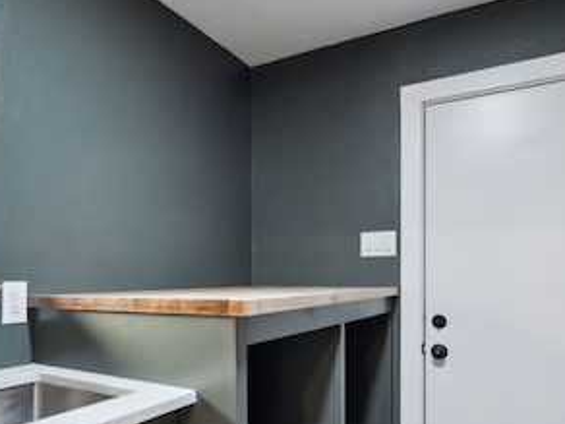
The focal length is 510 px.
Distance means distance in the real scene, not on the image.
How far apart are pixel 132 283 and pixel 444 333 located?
4.45ft

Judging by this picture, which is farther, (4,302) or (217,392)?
(4,302)

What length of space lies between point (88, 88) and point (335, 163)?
49.6 inches

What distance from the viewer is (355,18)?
247 centimetres

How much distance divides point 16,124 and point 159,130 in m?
0.72

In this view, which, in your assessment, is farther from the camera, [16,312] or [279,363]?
[279,363]

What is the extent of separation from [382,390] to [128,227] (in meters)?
1.37

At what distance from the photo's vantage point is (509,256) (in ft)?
7.37

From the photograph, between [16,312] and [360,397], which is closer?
[16,312]

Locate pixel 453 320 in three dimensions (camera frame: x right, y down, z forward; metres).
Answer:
(0.70, 0.48, 2.30)

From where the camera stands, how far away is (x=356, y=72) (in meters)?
2.62

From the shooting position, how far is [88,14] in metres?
1.84

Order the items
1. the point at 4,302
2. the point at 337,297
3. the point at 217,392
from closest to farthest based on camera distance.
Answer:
the point at 217,392
the point at 4,302
the point at 337,297

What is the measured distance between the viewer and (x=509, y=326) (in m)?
2.22

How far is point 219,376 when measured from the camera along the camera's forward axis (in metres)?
1.18

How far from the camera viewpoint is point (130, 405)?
40.9 inches

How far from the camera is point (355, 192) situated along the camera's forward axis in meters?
2.55

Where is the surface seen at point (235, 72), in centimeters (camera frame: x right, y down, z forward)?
(-28, -71, 276)

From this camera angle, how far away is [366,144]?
2.55 m

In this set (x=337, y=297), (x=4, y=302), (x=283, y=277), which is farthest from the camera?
(x=283, y=277)

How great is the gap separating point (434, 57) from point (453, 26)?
0.14 metres

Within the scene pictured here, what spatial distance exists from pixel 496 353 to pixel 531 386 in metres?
0.17

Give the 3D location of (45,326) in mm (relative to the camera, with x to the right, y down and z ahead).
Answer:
(-748, 357, 1463)
